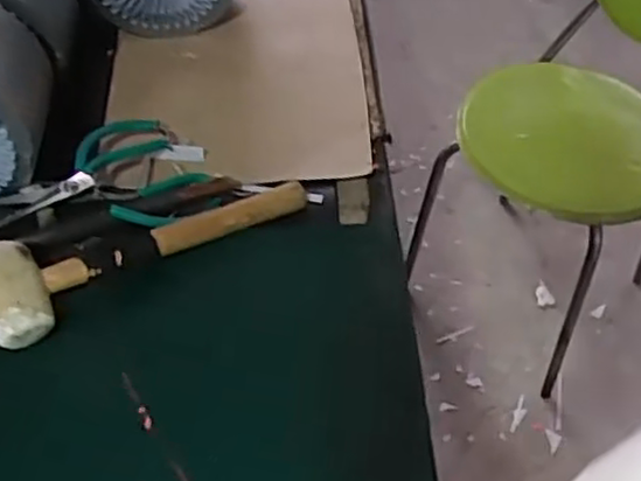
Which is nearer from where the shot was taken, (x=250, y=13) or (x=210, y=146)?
(x=210, y=146)

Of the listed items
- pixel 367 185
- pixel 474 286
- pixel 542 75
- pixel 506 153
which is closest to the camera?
pixel 367 185

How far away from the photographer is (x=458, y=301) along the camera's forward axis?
1561 millimetres

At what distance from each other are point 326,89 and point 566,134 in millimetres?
563

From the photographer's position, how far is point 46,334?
587 mm

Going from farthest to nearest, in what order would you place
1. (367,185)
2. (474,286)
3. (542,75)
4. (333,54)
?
(474,286), (542,75), (333,54), (367,185)

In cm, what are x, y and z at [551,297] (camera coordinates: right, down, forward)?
(46.3, 11.4, 158.0)

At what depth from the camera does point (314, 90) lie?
801 millimetres

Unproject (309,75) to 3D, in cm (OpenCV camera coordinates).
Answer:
(-1.1, -17.0, 82.1)

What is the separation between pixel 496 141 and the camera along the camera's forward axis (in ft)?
3.93

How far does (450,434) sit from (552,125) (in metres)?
0.56

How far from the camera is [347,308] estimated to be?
624 mm

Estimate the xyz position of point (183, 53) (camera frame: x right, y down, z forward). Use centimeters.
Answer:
(-14.4, -19.8, 84.7)

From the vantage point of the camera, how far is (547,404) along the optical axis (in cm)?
141.8

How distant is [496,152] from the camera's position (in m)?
1.18

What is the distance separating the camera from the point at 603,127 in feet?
4.04

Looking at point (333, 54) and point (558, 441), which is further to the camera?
point (558, 441)

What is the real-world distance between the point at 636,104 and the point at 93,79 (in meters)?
0.90

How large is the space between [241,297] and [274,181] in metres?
0.13

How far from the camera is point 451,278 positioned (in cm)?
160.6

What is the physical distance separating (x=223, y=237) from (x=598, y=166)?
2.406 feet

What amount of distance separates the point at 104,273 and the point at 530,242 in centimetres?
124.9

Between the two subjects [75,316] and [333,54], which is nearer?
[75,316]
